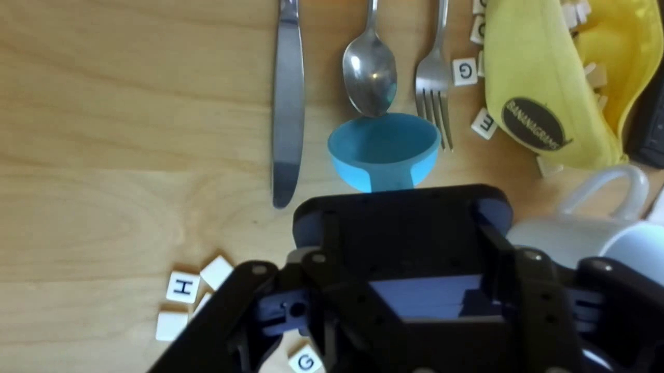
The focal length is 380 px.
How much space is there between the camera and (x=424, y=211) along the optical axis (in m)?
0.154

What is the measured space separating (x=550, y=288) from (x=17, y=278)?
29.5 cm

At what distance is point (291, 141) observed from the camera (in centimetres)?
27.0

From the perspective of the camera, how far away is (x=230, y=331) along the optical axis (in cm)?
9.0

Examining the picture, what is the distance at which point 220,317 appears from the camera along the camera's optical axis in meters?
0.094

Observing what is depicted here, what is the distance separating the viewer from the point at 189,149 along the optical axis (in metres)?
0.259

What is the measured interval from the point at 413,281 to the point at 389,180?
0.074 metres

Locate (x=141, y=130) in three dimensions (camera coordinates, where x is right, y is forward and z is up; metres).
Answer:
(-0.128, 0.253, 0.039)

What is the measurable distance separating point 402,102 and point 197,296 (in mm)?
204

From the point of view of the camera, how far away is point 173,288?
256 millimetres

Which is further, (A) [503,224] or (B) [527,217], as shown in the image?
(B) [527,217]

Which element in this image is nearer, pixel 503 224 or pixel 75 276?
pixel 503 224

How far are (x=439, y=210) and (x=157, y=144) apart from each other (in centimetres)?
19.4

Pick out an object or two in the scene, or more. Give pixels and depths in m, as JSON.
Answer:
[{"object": "yellow pouch", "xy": [537, 83], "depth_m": 0.271}, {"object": "knife", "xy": [287, 111], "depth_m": 0.269}, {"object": "blue scoop", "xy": [383, 145], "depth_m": 0.228}]

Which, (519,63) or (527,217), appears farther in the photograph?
(527,217)

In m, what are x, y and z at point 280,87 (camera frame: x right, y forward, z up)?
(-0.038, 0.267, 0.072)

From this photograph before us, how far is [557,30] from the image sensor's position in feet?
0.842

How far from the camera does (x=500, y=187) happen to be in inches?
12.11
